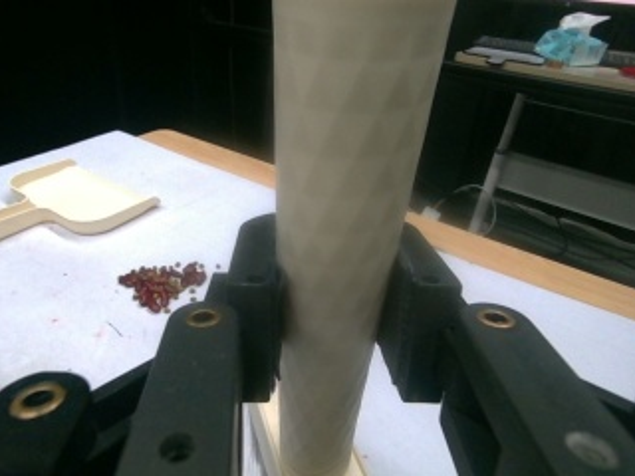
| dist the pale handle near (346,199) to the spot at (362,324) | 0.030 m |
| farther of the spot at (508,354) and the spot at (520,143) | The spot at (520,143) |
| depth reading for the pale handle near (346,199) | 0.070 m |
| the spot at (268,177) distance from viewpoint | 0.639 m |
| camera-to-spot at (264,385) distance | 0.080 m |
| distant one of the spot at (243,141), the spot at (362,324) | The spot at (243,141) |
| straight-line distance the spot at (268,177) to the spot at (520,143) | 1.268 m |
